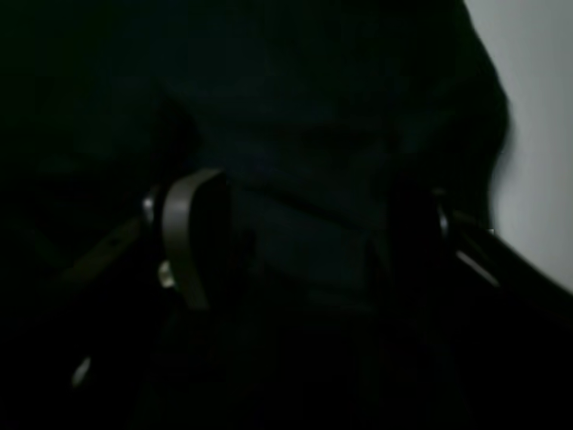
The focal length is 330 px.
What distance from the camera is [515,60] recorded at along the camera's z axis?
0.23 meters

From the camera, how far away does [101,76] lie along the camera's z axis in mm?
185

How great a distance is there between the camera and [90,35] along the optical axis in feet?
0.62

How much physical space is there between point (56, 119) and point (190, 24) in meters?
0.09

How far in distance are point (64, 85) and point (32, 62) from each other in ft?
0.07

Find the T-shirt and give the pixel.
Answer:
(279, 89)

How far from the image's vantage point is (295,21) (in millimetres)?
204

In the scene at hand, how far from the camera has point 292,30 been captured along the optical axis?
7.96 inches

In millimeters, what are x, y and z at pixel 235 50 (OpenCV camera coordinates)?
(-30, -97, 195)

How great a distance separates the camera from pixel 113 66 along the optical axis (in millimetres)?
187

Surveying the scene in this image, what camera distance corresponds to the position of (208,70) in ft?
0.62

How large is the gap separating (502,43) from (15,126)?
1.029 ft

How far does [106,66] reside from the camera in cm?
18.7

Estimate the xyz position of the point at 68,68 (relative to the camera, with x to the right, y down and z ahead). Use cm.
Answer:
(-11.8, -7.9, 18.3)
